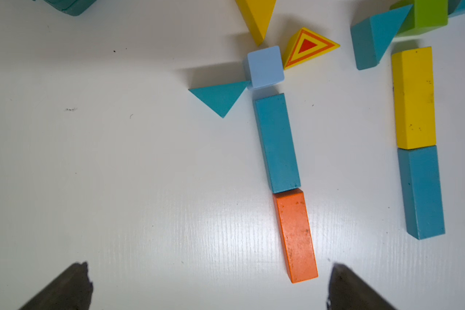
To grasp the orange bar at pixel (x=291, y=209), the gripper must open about 3.0 cm.
